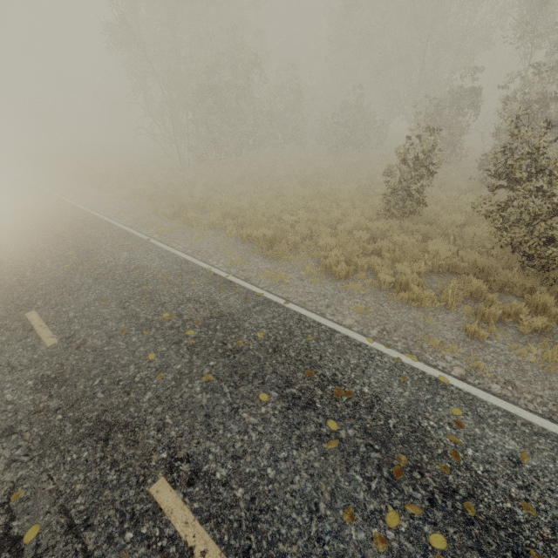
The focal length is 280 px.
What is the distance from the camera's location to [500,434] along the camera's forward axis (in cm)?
357

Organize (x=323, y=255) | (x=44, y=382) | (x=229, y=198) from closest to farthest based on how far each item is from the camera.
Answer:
(x=44, y=382) → (x=323, y=255) → (x=229, y=198)

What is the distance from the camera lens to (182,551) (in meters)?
2.65

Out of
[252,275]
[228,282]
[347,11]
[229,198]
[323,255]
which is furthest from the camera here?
[347,11]

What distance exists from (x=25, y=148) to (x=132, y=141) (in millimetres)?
10298

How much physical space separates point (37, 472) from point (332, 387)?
12.5 feet

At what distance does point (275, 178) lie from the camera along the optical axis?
16.2m

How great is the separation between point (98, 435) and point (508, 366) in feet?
20.8

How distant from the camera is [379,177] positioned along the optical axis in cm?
1452

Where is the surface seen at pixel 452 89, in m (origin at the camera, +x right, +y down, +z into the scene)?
(9.77, -10.71, 15.76)

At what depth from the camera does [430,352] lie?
4926 mm

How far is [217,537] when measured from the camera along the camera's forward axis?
8.95ft

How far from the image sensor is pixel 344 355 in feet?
15.6

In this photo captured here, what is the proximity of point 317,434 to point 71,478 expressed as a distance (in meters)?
2.92

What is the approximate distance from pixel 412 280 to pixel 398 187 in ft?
11.8

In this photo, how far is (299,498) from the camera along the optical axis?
299 cm

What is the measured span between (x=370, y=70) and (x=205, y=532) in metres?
30.3

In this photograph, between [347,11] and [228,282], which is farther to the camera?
[347,11]

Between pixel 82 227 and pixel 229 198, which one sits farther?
pixel 229 198

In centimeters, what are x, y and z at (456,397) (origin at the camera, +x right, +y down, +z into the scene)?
(258, 172, 405)

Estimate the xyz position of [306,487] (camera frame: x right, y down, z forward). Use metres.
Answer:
(0.30, 2.30, 3.07)

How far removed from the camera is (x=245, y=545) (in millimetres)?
2674

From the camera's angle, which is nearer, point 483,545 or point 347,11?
point 483,545
